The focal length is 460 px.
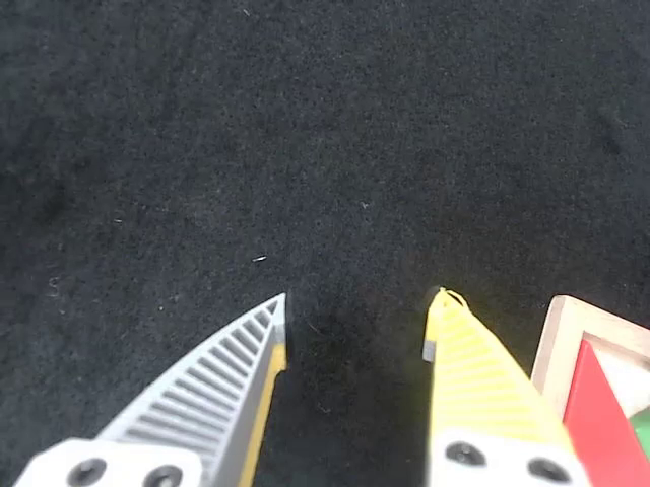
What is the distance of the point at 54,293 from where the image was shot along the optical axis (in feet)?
0.46

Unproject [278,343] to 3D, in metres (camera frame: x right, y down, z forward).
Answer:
(-0.012, 0.026, 0.118)

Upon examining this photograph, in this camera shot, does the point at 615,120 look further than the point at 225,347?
Yes

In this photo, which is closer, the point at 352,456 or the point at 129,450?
the point at 129,450

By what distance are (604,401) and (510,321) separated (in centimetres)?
4.3

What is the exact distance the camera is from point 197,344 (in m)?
0.14

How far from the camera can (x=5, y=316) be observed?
0.452 ft

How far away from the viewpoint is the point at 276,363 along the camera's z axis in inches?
4.59

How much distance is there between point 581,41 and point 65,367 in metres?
0.23

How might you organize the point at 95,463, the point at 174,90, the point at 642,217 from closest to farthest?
the point at 95,463, the point at 174,90, the point at 642,217

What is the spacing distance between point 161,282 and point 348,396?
71mm

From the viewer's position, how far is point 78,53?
159mm

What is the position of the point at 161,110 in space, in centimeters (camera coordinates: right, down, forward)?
(-5.7, -4.7, 16.0)

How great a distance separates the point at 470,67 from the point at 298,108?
0.07 m

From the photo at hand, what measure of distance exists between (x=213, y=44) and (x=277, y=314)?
107mm

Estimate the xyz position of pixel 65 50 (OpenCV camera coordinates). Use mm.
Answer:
(-90, -67, 159)

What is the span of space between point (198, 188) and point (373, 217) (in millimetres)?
62

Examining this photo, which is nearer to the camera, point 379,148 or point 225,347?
point 225,347

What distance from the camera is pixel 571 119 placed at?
189 millimetres

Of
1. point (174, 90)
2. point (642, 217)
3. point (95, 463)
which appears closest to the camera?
point (95, 463)

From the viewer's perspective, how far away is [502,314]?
16.6 centimetres

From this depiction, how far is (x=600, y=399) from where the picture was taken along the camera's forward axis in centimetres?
16.3

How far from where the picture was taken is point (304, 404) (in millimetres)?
147
